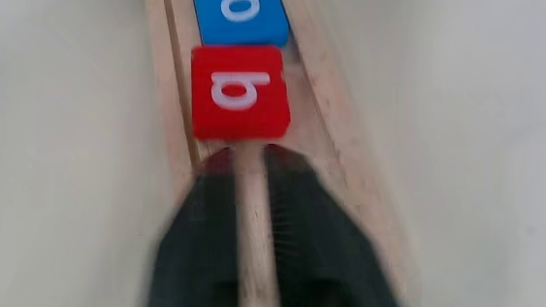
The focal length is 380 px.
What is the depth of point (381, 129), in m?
0.13
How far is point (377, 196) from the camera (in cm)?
10.8
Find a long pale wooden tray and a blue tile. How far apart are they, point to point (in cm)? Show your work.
Long pale wooden tray: pixel (325, 132), depth: about 11.8 cm
Blue tile: pixel (239, 10), depth: about 13.1 cm
Difference across the image: about 4.9 cm
Depth difference = 13.1 - 11.8 = 1.3 cm
Total distance = sqrt(difference across the image^2 + depth difference^2) = sqrt(4.9^2 + 1.3^2) = 5.1 cm
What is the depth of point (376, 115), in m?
0.13
